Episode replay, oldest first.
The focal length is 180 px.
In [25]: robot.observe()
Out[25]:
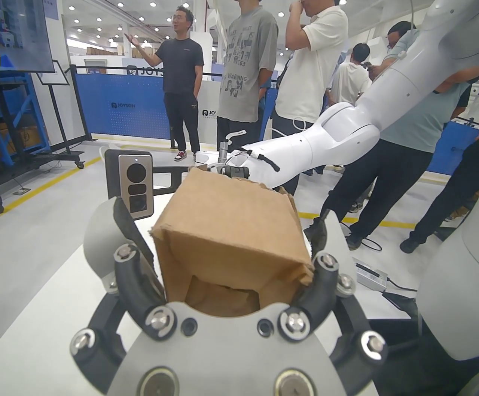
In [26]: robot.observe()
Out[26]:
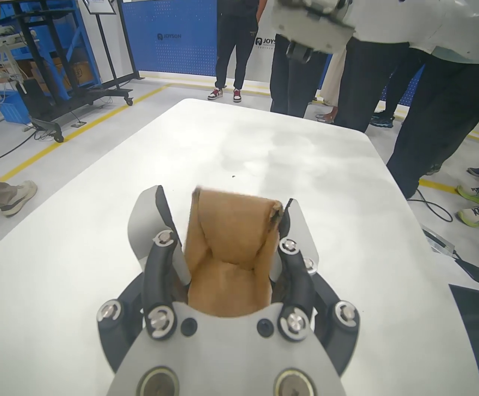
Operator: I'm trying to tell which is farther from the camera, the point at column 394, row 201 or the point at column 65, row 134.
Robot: The point at column 65, row 134 sits farther back.
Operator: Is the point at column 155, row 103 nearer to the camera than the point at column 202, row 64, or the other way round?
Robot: That would be the point at column 155, row 103.
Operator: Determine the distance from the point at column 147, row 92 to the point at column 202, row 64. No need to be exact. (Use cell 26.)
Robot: Looks like 928 mm.
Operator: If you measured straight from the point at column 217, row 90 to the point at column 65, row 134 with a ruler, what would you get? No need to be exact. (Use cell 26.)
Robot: ~1787 mm
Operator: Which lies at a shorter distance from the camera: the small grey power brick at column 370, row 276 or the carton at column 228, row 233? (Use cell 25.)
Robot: The carton, by the look of it.
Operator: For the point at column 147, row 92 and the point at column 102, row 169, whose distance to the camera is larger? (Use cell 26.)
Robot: That's the point at column 147, row 92.
